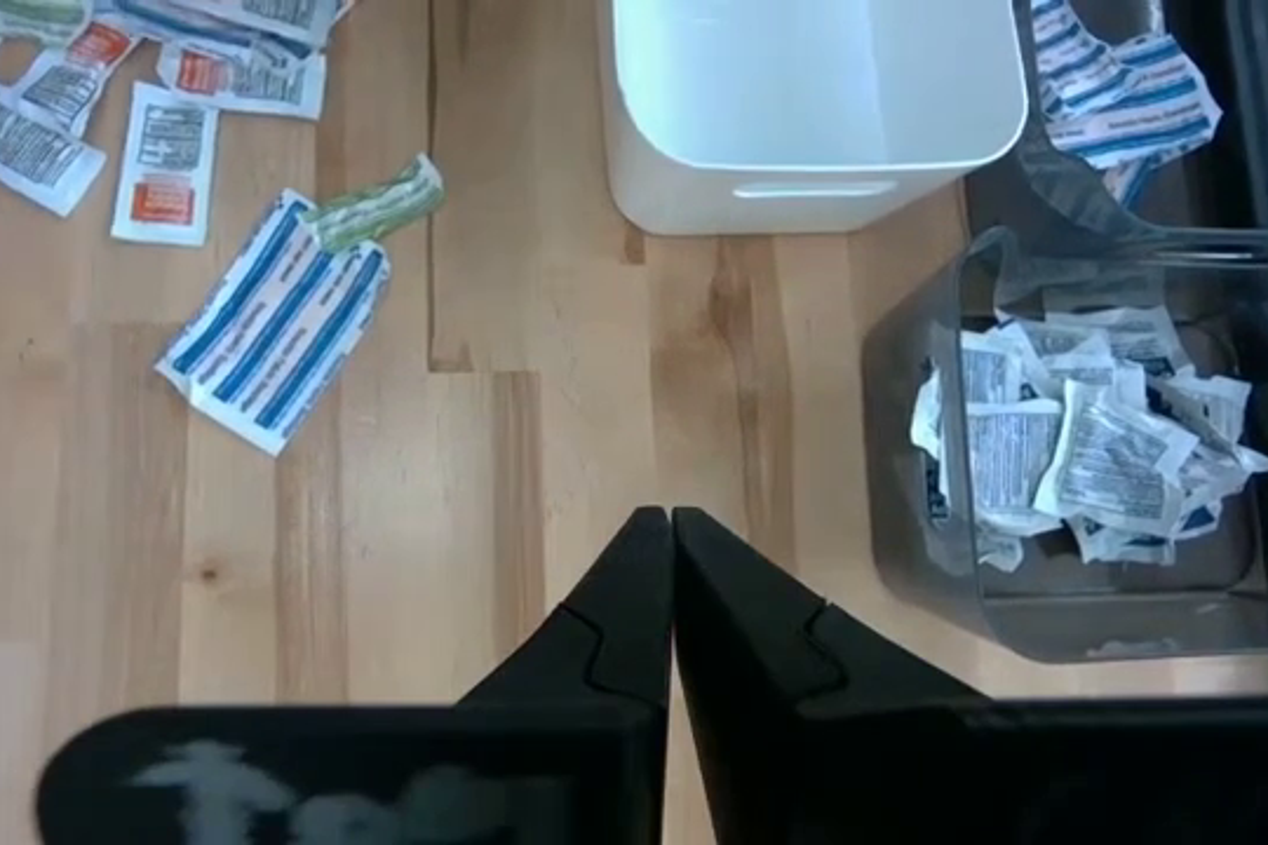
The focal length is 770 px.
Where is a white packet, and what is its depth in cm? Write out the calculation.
Location: (160, 214)
Endpoints: (158, 244), (176, 99)
Size in the image = √((176 - 158)² + (244 - 99)²) = 146 px
Real size ≈ 5.8 cm
Depth = focal length × real size / size in the image = 770 × 5.8 / 146 = 30.6 cm
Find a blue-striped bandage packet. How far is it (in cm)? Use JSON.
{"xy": [1163, 120], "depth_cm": 32.7}
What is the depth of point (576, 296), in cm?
30.9
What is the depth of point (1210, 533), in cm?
32.6
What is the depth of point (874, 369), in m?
0.31
